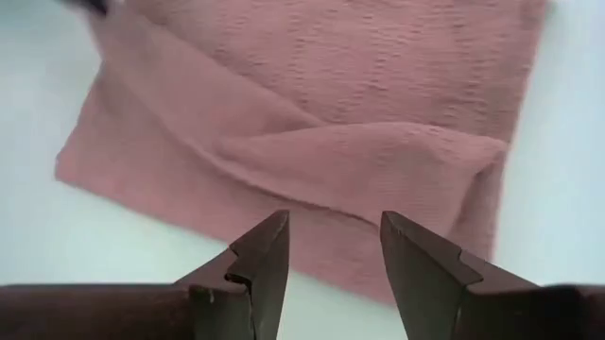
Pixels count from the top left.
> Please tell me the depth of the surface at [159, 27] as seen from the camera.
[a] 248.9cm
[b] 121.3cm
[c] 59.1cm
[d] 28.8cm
[d]
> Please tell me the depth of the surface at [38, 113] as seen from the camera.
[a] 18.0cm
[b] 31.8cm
[b]
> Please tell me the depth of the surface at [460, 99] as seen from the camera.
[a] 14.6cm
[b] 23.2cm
[b]
